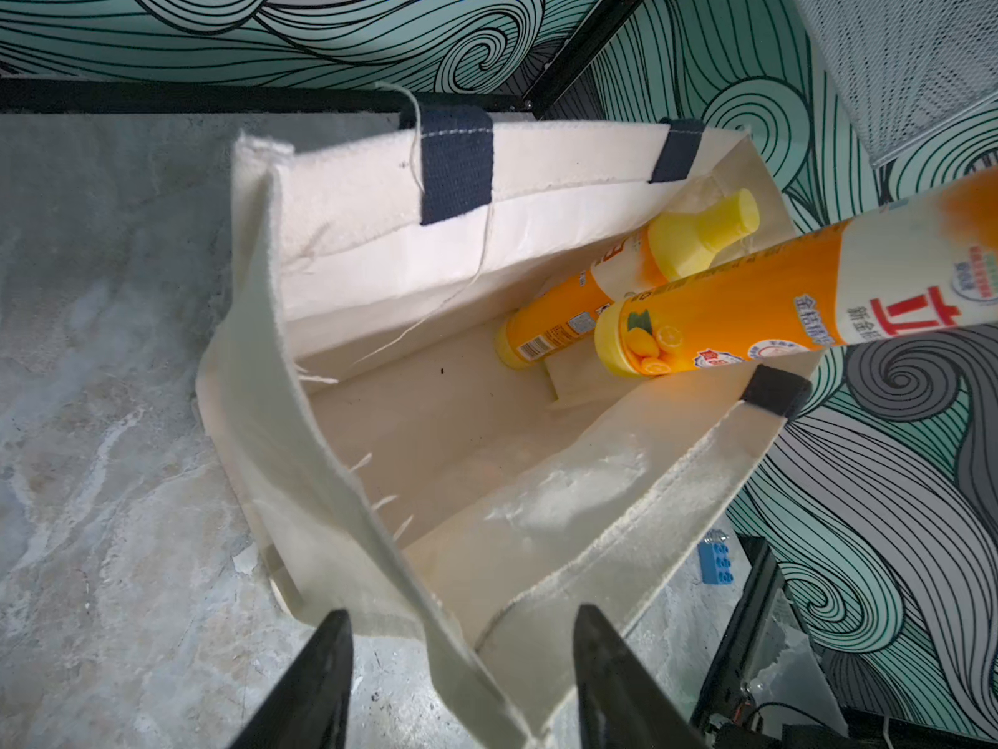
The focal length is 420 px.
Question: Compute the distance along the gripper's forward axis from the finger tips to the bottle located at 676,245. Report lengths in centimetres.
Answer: 23.2 cm.

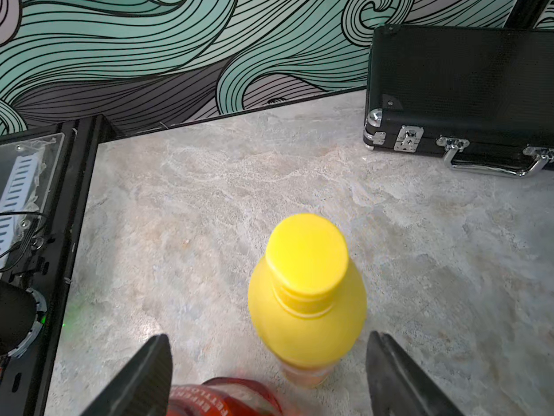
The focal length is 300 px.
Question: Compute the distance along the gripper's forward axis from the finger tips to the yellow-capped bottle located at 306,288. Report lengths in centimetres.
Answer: 0.7 cm.

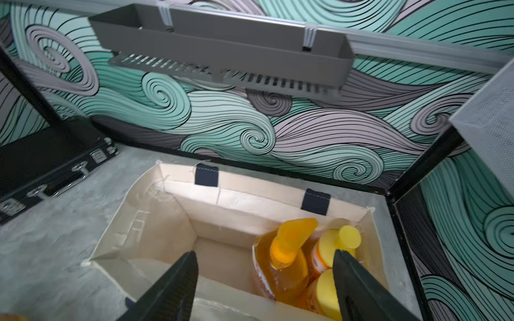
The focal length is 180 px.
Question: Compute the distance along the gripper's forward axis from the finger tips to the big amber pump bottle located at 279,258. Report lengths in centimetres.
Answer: 9.7 cm.

